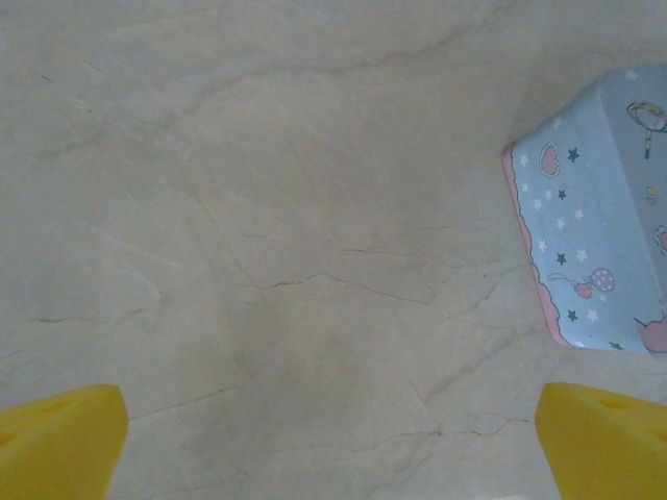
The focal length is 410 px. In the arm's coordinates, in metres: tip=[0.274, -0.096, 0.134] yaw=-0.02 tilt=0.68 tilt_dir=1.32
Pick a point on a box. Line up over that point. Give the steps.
Box: pixel (587, 176)
Where the gripper would land: (286, 368)
Gap right in the picture: about 0.129 m
Gap up in the picture: about 0.086 m
Picture right, in the arm's axes = (cos(yaw), sin(yaw)) = (cos(-0.02), sin(-0.02)) = (1.000, -0.020)
Picture up, in the arm's axes = (-sin(yaw), cos(yaw)) = (0.020, 1.000)
Move = gap right * picture right + gap up * picture up = 0.129 * (1.000, -0.020) + 0.086 * (0.020, 1.000) = (0.131, 0.083) m
Goal = tip + move = (0.274, -0.096) + (0.131, 0.083) = (0.405, -0.013) m
Length of the move = sqrt(0.131^2 + 0.083^2) = 0.155 m
Lined up to begin with (within 0.02 m)? 0.155 >= 0.02, so no
